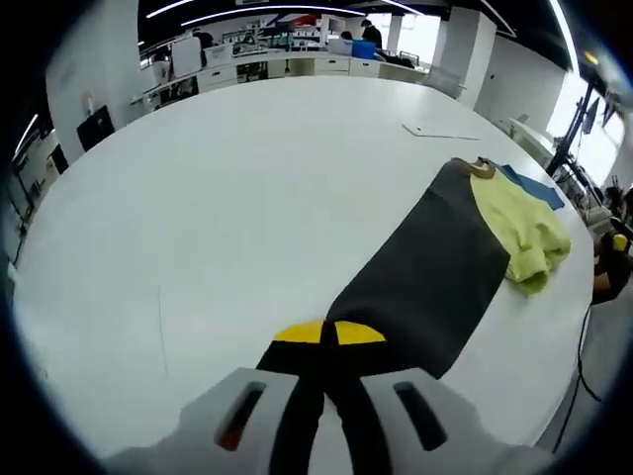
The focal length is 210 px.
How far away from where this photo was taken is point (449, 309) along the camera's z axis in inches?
5.99

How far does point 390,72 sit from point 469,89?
2.252 meters

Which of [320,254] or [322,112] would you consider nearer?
[320,254]

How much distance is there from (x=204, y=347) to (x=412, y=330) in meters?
0.167

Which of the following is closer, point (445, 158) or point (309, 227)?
point (309, 227)

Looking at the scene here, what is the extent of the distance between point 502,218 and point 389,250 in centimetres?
21.7

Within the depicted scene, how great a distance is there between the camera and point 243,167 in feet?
0.868

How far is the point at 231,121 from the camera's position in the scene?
0.370 m

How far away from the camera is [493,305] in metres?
0.161

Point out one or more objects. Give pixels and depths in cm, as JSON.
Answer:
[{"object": "dark sleeve", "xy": [425, 267], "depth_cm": 18.1}]

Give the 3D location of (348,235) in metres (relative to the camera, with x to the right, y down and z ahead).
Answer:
(0.022, 0.003, 0.206)

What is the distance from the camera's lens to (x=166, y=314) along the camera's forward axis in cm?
13.8

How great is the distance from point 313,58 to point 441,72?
1.729 metres

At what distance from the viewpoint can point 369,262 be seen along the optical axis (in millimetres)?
186

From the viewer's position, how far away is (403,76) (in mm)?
2046

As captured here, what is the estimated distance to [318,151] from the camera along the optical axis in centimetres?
29.7

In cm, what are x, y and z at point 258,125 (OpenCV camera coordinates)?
(-13.1, -20.8, 35.3)

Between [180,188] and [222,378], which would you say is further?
[180,188]
